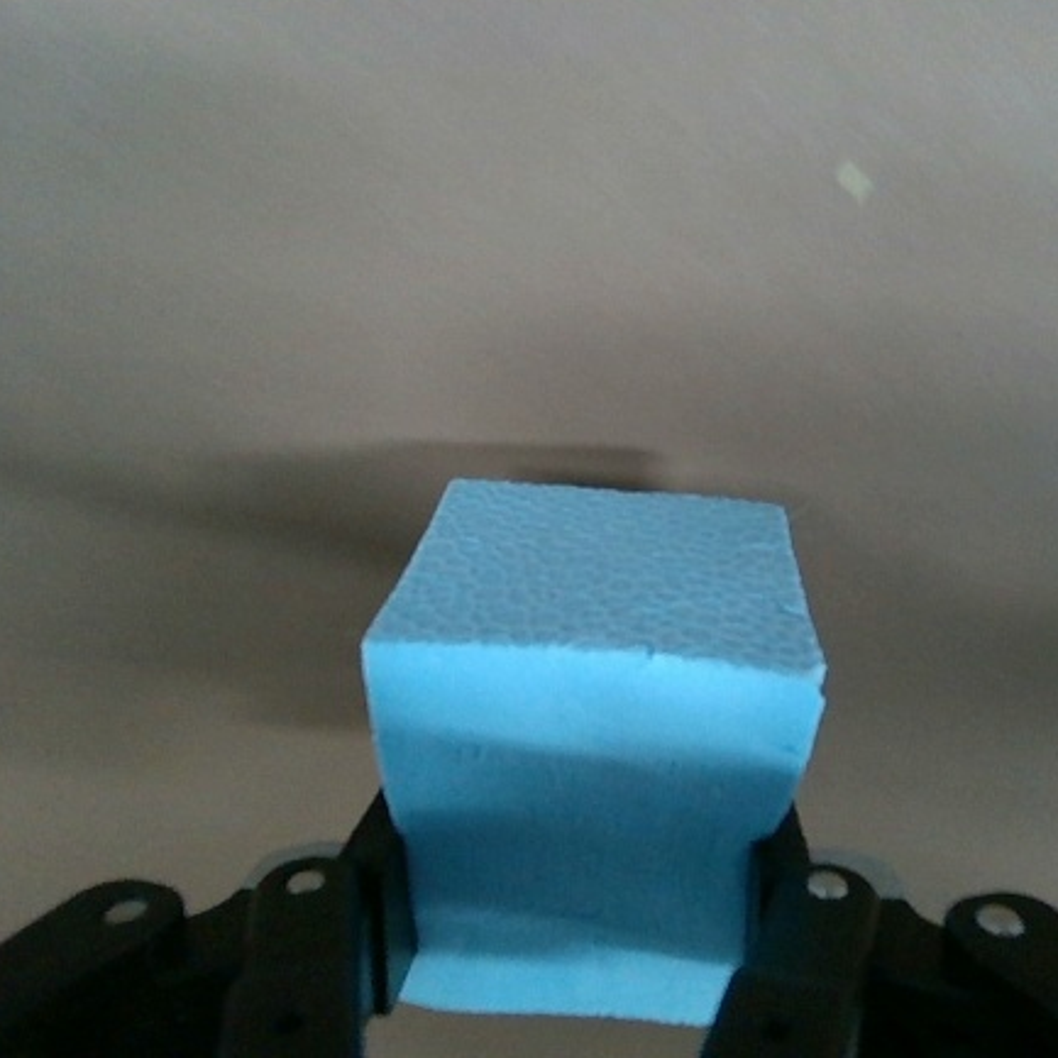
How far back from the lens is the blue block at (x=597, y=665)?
approximately 4.3 inches
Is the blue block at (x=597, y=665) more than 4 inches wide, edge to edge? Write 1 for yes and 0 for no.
0
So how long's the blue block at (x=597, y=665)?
approximately 3.0 inches
